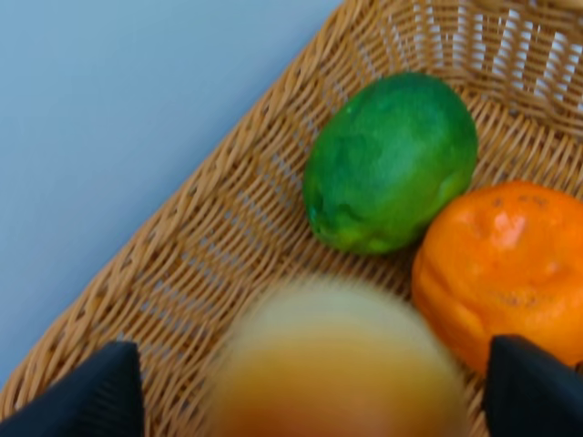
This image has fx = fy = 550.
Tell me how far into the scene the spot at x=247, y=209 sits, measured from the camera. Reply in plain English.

The distance between the camera and the spot at x=247, y=209 comes out to 246 millimetres.

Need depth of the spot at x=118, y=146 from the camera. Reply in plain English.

The distance between the lens and the spot at x=118, y=146 is 228 millimetres.

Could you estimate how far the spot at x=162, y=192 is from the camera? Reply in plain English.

The spot at x=162, y=192 lies at roughly 254 millimetres from the camera.

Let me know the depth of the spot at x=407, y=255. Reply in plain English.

From the viewpoint of this photo, the spot at x=407, y=255 is 252 millimetres away.

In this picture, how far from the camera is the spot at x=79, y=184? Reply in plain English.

The range from the camera to the spot at x=79, y=184 is 224 millimetres.

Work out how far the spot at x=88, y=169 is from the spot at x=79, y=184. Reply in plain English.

Measured in 3D, the distance from the spot at x=88, y=169 to the spot at x=79, y=184 is 7 millimetres.

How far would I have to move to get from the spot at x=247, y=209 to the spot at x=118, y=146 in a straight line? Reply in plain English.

In the real scene, the spot at x=247, y=209 and the spot at x=118, y=146 are separated by 60 millimetres, point to point.

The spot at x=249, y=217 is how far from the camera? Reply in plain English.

From the lens, the spot at x=249, y=217 is about 248 millimetres away.

